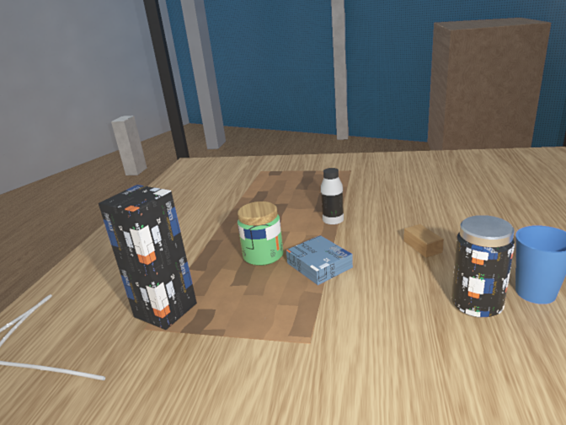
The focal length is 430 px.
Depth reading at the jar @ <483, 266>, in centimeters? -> 54.5 cm
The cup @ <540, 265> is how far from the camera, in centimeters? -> 56.6 cm
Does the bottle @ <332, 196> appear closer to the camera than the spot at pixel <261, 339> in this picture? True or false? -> False
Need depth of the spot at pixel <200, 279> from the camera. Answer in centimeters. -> 73.5 cm
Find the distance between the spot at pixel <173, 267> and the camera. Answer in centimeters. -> 61.7 cm
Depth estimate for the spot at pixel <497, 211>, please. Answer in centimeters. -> 85.2 cm
